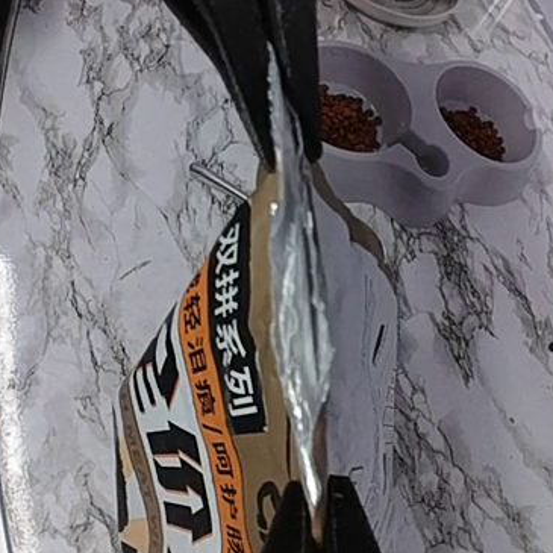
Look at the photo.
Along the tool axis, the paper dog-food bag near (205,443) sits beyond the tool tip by 39 millimeters.
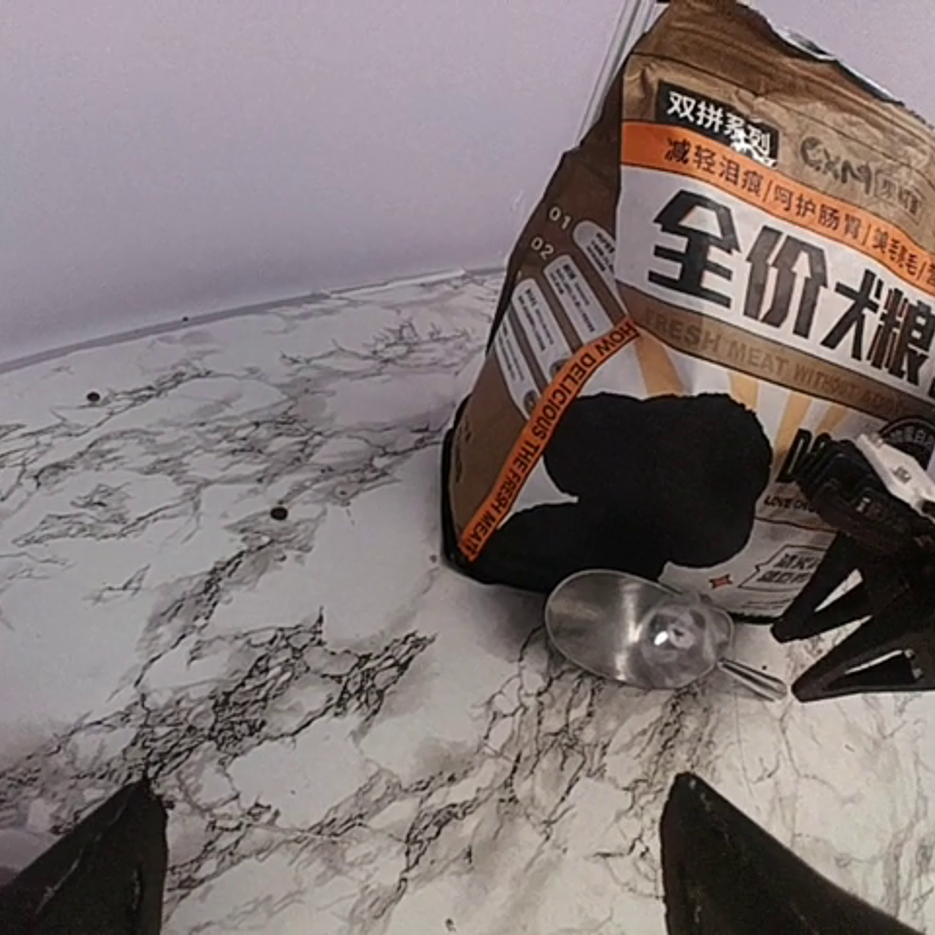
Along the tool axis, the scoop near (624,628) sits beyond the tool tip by 202 millimeters.
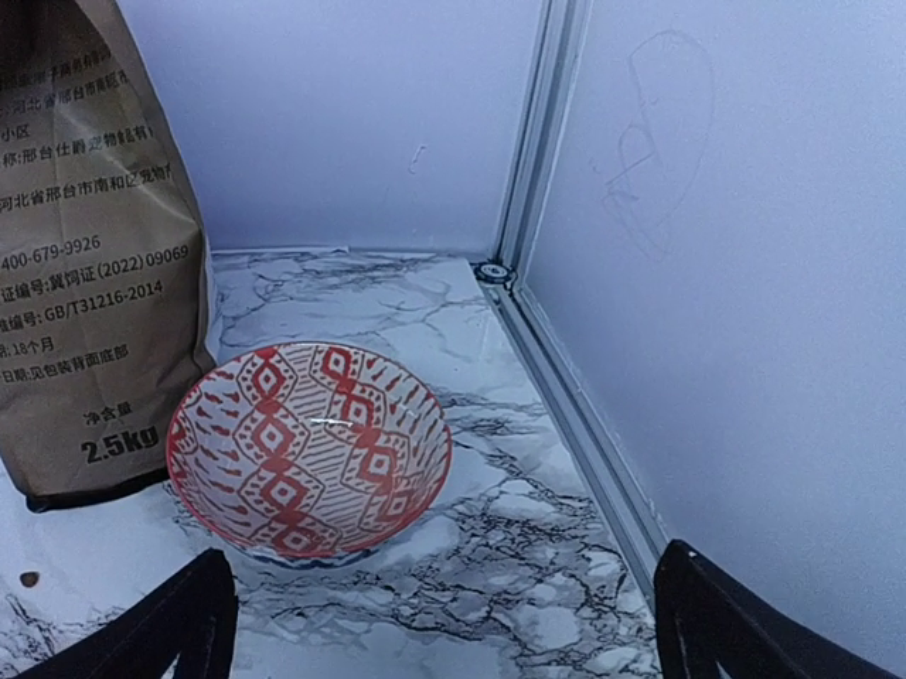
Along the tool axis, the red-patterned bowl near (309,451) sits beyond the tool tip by 126 millimeters.
